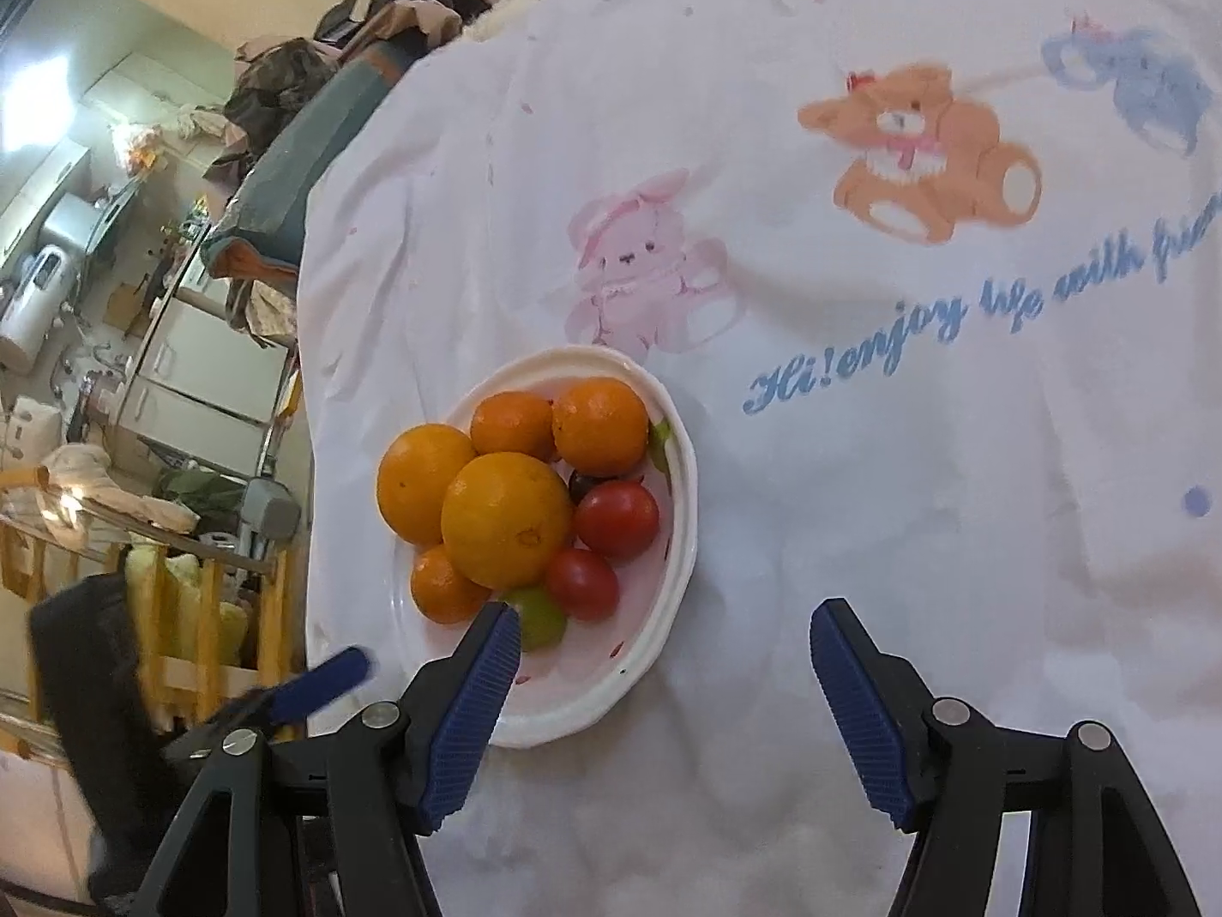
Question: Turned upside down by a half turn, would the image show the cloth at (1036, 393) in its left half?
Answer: yes

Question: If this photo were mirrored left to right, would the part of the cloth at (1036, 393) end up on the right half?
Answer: no

